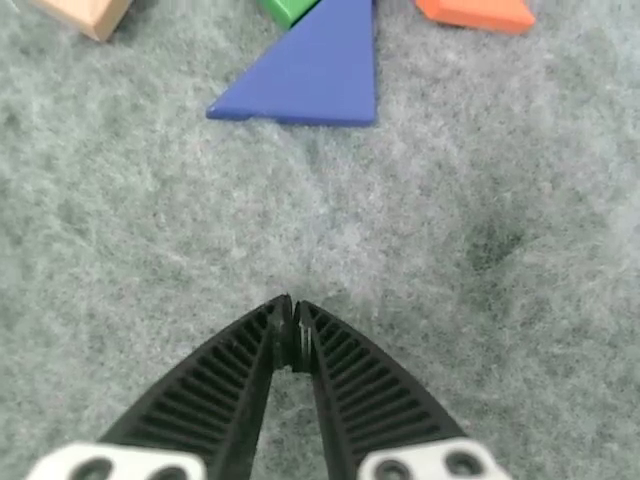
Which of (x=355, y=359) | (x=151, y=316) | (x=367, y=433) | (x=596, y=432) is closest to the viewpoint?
(x=367, y=433)

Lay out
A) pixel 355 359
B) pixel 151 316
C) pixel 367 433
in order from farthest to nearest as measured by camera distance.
pixel 151 316
pixel 355 359
pixel 367 433

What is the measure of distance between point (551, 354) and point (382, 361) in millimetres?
79

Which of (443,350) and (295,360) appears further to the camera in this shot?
(443,350)

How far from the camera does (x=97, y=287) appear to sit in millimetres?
124

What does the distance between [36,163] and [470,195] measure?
128 mm

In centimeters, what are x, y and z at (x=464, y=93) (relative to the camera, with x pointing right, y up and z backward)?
(4.4, 4.8, -14.8)

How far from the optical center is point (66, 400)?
0.399ft

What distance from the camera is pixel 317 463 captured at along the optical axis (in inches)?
5.25

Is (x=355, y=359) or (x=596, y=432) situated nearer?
(x=355, y=359)

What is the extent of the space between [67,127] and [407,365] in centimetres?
12.0

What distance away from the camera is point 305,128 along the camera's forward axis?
137 mm

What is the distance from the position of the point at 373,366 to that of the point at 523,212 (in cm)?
8.2

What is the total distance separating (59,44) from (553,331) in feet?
0.567

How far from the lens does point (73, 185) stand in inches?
4.90

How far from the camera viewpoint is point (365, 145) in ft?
0.462

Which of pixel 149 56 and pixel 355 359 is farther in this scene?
pixel 149 56

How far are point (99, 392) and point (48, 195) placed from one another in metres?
0.055

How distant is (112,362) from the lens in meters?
0.124

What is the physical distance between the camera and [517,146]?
0.151 m

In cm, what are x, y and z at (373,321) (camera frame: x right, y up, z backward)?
(1.4, -2.5, -13.9)

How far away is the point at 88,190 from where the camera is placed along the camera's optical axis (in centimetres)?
12.5

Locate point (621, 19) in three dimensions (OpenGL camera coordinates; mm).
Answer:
(105, 79, -161)
